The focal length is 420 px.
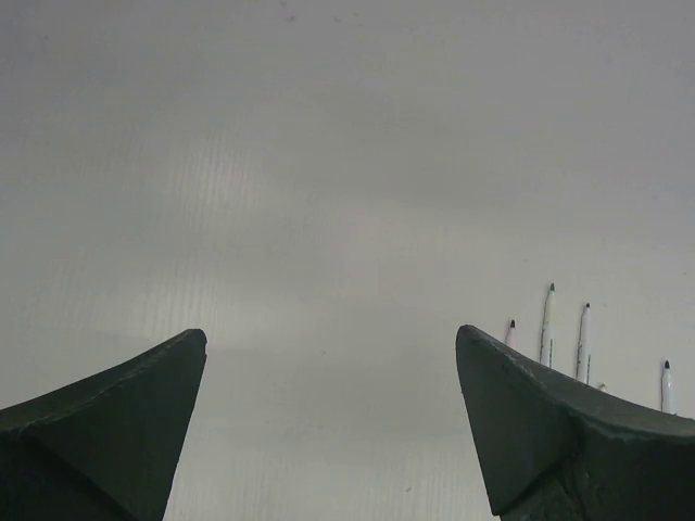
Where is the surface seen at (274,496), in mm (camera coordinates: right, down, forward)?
(-55, 162, 292)

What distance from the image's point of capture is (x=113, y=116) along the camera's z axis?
307 mm

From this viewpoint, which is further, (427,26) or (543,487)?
(427,26)

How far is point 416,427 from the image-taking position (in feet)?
1.044

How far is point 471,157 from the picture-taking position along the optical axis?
1.186 ft

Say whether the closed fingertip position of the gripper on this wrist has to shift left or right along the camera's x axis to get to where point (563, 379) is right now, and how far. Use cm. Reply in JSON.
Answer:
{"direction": "right", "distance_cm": 5.7}

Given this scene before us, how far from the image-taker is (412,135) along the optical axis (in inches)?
13.90

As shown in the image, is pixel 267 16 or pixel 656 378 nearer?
pixel 267 16

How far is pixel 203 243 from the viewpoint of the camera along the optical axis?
30.7cm

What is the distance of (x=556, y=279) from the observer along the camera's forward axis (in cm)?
36.1

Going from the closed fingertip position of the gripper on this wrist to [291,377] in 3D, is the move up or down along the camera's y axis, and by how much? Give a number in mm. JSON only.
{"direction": "down", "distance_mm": 57}

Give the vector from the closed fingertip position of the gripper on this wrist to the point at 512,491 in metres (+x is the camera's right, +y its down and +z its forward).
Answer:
(0.046, 0.029, -0.049)

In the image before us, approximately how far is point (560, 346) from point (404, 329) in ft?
0.453

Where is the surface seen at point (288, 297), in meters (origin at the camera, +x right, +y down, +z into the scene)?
(-0.048, 0.025, 0.314)

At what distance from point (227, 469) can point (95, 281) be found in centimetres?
15.9

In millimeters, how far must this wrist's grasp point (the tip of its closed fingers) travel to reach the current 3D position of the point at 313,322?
169

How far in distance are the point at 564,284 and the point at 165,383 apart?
1.115 ft

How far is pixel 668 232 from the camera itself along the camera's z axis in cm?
39.2

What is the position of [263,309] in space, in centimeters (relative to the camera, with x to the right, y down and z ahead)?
(-6.5, 3.3, 30.9)

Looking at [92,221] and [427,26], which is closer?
[92,221]

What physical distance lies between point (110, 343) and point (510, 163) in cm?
34.6

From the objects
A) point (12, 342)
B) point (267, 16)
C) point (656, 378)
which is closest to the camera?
point (12, 342)

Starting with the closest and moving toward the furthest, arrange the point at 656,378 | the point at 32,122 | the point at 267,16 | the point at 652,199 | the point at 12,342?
the point at 12,342
the point at 32,122
the point at 267,16
the point at 656,378
the point at 652,199

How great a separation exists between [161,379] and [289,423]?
0.207 meters

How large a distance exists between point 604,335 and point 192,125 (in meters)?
0.380

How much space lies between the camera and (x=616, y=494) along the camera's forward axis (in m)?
0.063

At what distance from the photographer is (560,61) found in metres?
0.396
